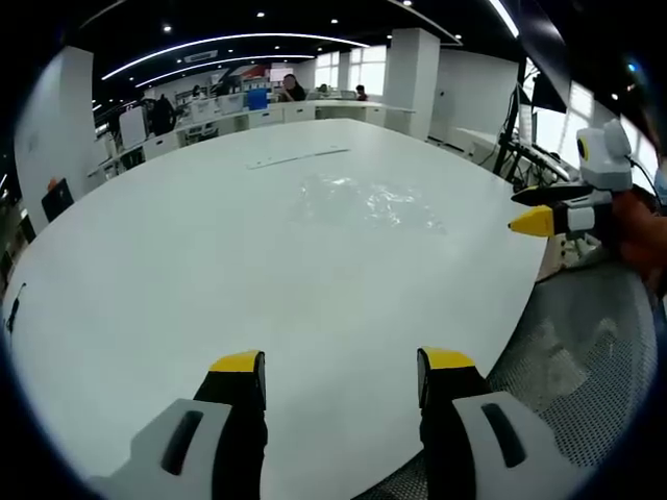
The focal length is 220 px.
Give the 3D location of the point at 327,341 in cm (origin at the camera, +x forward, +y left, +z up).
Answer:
(18.6, 1.0, -8.0)

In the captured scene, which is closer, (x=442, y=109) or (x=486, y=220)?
(x=486, y=220)

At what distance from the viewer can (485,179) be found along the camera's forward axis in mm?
557

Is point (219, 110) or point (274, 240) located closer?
point (274, 240)

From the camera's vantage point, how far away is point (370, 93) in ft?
14.13

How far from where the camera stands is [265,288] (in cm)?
22.7

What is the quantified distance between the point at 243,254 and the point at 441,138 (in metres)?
5.07

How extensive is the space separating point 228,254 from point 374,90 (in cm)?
559.7

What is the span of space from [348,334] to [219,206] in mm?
317

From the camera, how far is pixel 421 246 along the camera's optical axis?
0.962ft

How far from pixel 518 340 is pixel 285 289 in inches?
10.97

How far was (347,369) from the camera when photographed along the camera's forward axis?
0.17 metres

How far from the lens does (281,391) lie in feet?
0.48

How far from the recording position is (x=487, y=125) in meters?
2.96

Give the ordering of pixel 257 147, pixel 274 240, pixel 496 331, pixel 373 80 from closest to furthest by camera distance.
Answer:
pixel 496 331 → pixel 274 240 → pixel 257 147 → pixel 373 80

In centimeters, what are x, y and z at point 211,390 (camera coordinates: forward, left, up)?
(6.3, 5.1, -5.5)

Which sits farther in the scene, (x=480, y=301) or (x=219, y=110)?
(x=219, y=110)

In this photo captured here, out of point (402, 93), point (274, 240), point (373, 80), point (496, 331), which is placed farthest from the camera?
point (373, 80)

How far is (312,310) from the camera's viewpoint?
20.9 cm

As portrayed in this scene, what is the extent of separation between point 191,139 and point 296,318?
13.746 ft

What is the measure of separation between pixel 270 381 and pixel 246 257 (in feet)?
0.52

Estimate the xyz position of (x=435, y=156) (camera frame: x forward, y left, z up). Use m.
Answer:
(0.658, -0.331, 0.328)

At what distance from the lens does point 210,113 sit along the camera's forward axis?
1563 mm
